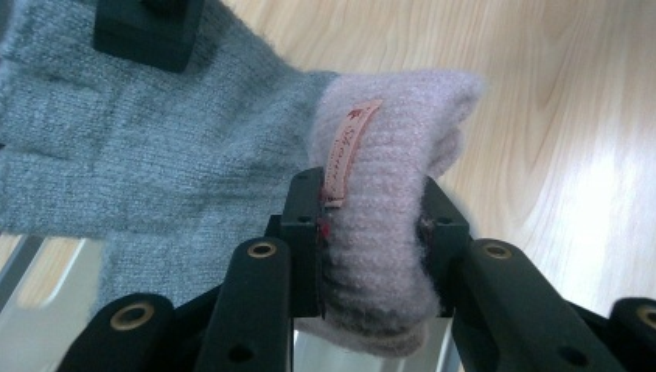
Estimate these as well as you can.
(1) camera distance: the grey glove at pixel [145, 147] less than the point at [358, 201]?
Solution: No
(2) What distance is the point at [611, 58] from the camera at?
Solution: 233 millimeters
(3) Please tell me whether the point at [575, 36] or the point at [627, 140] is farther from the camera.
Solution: The point at [575, 36]
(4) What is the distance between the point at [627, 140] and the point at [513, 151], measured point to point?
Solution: 65 millimeters
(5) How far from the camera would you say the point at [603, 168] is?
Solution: 209 millimeters
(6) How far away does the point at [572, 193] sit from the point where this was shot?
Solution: 209 millimeters
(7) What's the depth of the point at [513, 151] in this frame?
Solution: 229 millimeters
